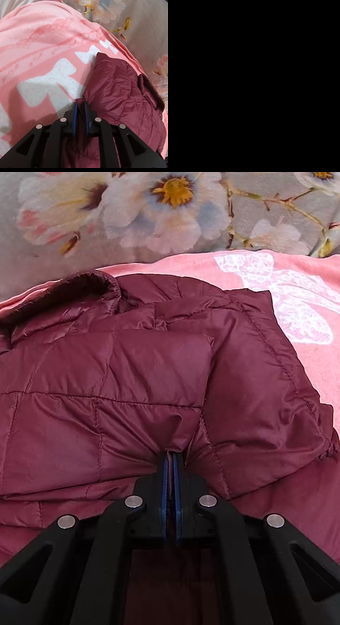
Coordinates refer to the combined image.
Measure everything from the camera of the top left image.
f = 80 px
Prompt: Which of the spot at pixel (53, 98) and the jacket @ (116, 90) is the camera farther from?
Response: the jacket @ (116, 90)

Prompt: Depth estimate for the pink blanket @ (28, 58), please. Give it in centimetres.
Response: 12.0 cm

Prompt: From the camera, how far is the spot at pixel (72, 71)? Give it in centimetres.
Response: 15.2 cm

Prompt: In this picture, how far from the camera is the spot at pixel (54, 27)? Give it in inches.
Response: 6.4 in

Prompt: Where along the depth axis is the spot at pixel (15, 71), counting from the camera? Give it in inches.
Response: 3.7 in

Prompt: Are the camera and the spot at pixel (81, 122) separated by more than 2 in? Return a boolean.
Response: true

